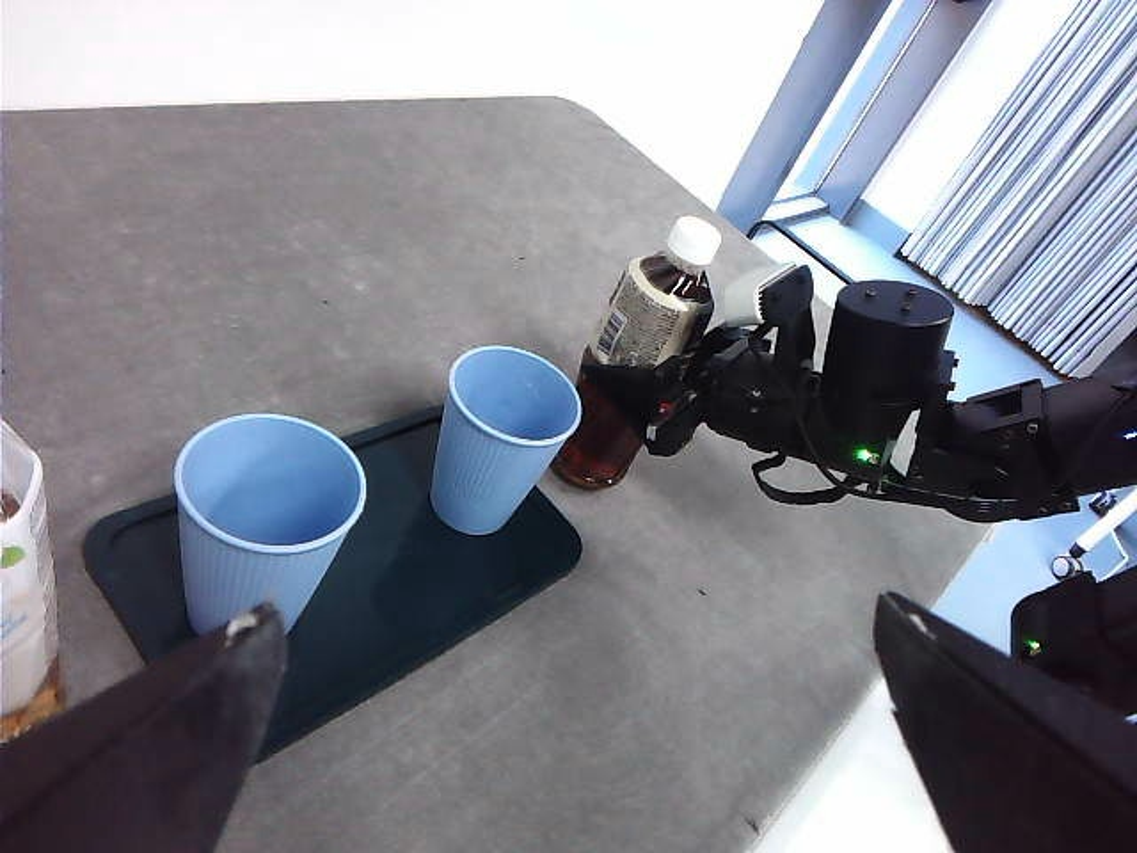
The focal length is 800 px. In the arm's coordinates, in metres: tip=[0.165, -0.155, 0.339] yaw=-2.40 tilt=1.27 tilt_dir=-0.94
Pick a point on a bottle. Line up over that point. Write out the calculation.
Bottle: at (645, 324)
Where the gripper would land: below the picture
Gap right in the picture ≈ 0.095 m
Gap up in the picture ≈ 0.375 m
Picture right, in the arm's axes = (cos(yaw), sin(yaw)) = (cos(-2.40), sin(-2.40)) = (-0.737, -0.675)
Picture up, in the arm's axes = (-sin(yaw), cos(yaw)) = (0.675, -0.737)
Move = gap right · picture right + gap up · picture up = 0.095 · (-0.737, -0.675) + 0.375 · (0.675, -0.737) = (0.183, -0.340) m
Target = tip + move = (0.165, -0.155) + (0.183, -0.340) = (0.348, -0.495) m
Length of the move = √(0.183² + (-0.340)²) = 0.386 m
Lined up to begin with (within 0.02 m)? 0.386 ≥ 0.02, so no
